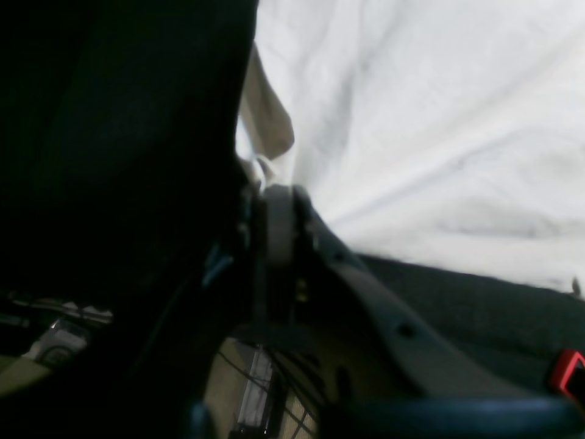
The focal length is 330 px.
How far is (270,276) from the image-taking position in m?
0.098

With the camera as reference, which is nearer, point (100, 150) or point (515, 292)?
point (100, 150)

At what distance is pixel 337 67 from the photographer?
0.569 ft

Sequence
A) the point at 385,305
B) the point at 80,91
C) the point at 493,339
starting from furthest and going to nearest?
1. the point at 493,339
2. the point at 80,91
3. the point at 385,305

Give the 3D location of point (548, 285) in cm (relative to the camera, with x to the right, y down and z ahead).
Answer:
(16.4, 4.3, 22.3)

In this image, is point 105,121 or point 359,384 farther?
point 105,121

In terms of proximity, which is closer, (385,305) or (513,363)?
(385,305)

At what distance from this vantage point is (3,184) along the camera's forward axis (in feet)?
0.435

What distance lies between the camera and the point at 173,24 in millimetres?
162

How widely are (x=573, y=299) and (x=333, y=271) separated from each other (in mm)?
232

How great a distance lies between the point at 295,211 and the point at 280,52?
0.102 m

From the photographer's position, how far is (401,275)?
18.9 centimetres

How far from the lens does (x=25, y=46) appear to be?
140 millimetres

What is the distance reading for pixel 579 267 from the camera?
0.752 ft

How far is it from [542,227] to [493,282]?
1.88 inches

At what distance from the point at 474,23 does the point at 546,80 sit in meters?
0.069

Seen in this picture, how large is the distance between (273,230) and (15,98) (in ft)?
0.436

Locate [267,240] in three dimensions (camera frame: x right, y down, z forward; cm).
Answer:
(-0.8, 0.6, 9.9)

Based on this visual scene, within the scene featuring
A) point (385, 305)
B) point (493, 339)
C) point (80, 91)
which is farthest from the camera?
point (493, 339)

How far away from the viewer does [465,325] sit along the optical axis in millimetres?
207

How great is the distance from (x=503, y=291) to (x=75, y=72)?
0.869ft

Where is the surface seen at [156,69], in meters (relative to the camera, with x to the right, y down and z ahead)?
(-0.066, -0.073, 0.158)

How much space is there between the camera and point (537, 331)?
0.219 metres
